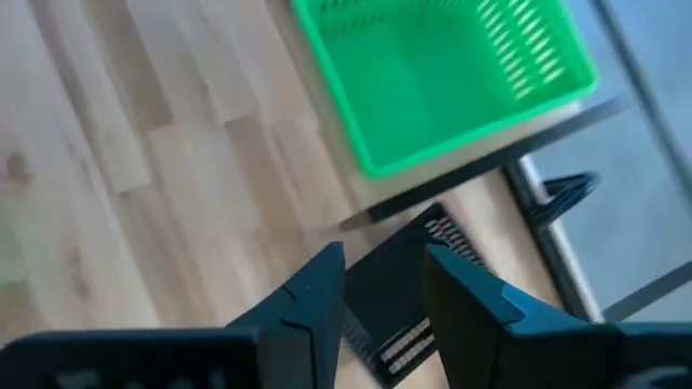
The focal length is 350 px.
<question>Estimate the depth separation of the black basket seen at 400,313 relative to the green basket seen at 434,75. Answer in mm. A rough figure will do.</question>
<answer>130 millimetres</answer>
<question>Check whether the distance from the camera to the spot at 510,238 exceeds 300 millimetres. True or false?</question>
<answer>True</answer>
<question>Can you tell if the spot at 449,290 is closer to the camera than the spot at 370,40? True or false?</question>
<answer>True</answer>
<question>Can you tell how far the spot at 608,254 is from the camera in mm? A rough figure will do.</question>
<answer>1358 millimetres</answer>
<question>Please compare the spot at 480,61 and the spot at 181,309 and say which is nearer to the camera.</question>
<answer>The spot at 480,61</answer>
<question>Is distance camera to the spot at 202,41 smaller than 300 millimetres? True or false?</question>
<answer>False</answer>
